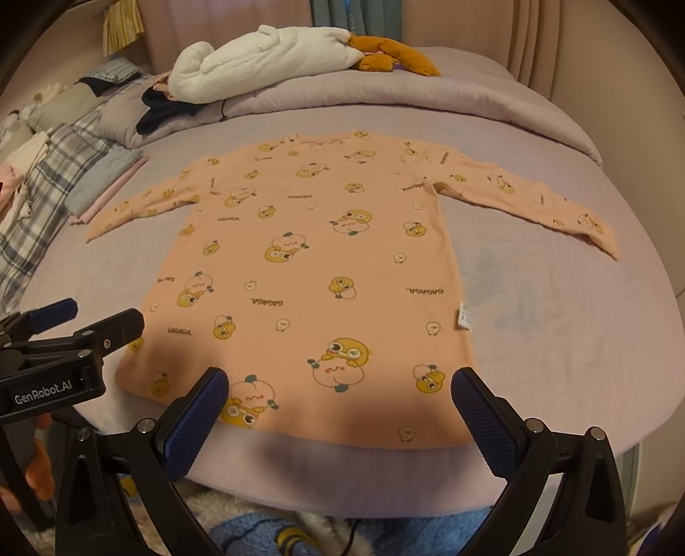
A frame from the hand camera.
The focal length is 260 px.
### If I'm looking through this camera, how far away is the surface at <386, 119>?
476 millimeters

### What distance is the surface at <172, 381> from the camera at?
209 millimeters

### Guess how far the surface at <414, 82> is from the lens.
469 millimeters

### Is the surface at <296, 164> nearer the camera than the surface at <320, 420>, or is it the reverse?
the surface at <320, 420>

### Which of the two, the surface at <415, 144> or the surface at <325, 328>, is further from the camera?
the surface at <415, 144>

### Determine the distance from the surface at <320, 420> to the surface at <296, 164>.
372 millimeters

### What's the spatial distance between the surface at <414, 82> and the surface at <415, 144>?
265 millimeters

